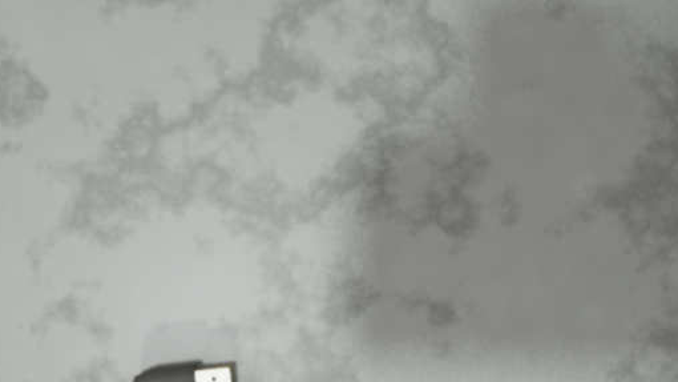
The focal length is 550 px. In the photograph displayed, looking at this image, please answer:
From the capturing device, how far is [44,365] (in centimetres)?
19.6

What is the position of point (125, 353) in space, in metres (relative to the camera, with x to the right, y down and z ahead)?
(-0.077, 0.058, 0.197)

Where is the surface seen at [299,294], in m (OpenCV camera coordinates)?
(-0.014, 0.037, 0.199)

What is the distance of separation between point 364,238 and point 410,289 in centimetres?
2.4

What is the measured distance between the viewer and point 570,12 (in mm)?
208

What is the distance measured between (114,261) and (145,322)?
0.025 metres

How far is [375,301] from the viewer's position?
0.200 metres

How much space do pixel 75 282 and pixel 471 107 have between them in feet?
0.518

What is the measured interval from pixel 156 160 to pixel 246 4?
67mm

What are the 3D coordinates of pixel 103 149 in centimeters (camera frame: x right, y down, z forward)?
(-8.7, -1.5, 20.1)

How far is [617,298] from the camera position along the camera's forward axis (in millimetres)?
202

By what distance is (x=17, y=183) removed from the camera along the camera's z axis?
20.0 cm

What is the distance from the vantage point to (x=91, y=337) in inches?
7.75

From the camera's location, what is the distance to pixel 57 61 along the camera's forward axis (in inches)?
8.00

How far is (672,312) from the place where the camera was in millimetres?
202

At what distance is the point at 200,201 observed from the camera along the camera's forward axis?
0.659ft
